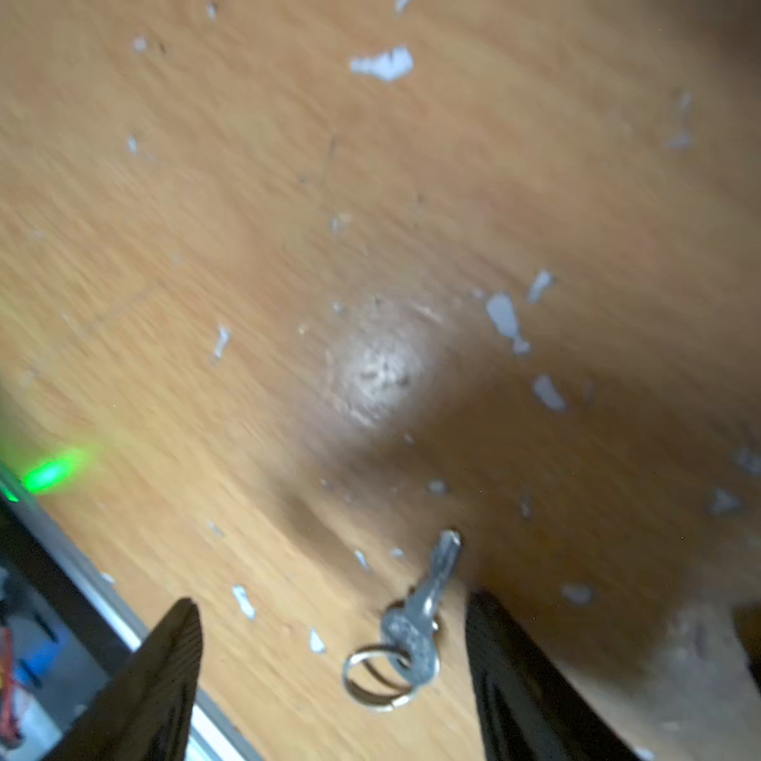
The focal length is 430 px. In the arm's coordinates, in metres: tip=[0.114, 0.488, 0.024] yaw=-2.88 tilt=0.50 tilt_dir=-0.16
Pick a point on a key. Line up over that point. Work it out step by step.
Key: pixel (407, 627)
Where the gripper would land: (356, 567)
Gap right in the image ≈ 0.014 m
Gap up in the image ≈ -0.012 m
Image right, in the arm's axes = (cos(yaw), sin(yaw)) = (cos(-2.88), sin(-2.88)) = (-0.966, -0.259)
Image up, in the arm's axes = (-sin(yaw), cos(yaw)) = (0.259, -0.966)
Move = gap right × image right + gap up × image up = 0.014 × (-0.966, -0.259) + (-0.012) × (0.259, -0.966) = (-0.017, 0.008) m
Goal = tip + move = (0.114, 0.488) + (-0.017, 0.008) = (0.097, 0.496) m
Length of the move = √((-0.017)² + 0.008²) = 0.019 m
Lined up before the move (within 0.02 m)? 0.019 < 0.02, so yes
